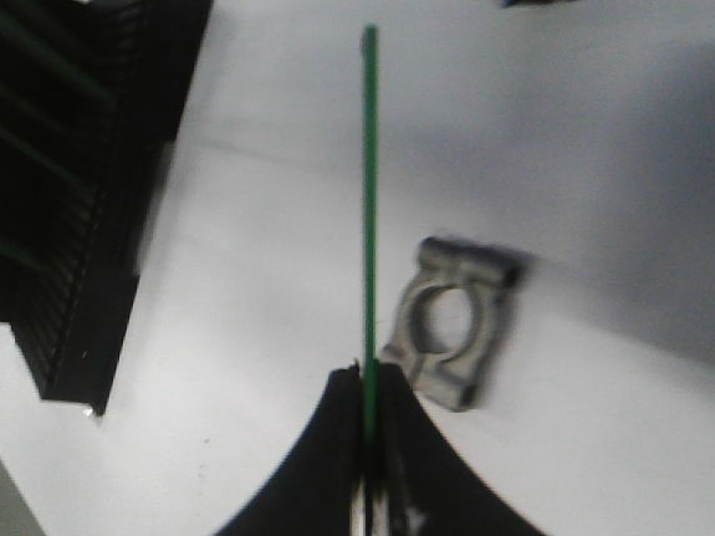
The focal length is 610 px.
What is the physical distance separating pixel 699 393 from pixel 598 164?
7.2 cm

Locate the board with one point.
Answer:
(368, 199)

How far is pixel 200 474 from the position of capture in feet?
1.04

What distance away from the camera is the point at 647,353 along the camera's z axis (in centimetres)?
17.6

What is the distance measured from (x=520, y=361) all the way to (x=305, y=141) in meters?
0.15

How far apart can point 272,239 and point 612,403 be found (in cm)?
17.5

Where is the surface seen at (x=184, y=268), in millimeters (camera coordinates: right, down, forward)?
(-100, 0, 356)

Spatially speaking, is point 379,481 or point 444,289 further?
point 444,289

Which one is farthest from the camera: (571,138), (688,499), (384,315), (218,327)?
(218,327)

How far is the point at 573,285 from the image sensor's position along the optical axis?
0.632 ft

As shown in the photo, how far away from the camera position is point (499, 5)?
0.734ft

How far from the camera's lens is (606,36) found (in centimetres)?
19.4

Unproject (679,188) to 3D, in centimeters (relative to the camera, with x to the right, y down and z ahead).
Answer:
(9.1, -2.3, 17.4)

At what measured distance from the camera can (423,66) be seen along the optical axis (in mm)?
246

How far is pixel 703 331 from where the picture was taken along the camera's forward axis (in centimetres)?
16.7

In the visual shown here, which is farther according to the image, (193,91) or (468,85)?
(193,91)

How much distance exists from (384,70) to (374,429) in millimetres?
199

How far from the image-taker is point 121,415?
38.4 centimetres
